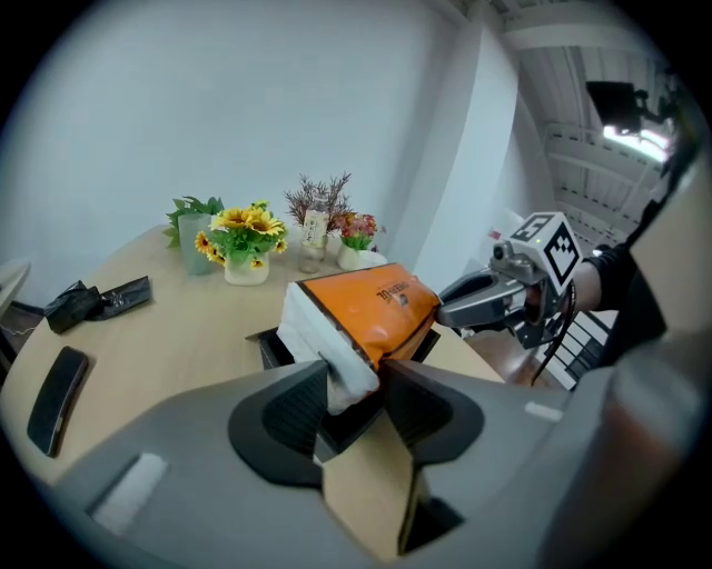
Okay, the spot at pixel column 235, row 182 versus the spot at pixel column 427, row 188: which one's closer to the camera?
the spot at pixel column 235, row 182
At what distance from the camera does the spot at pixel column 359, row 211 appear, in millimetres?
approx. 906mm
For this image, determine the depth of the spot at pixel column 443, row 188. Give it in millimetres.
approx. 748mm
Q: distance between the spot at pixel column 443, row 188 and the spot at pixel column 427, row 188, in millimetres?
approx. 106mm
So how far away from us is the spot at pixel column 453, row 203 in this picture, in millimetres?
approx. 800mm
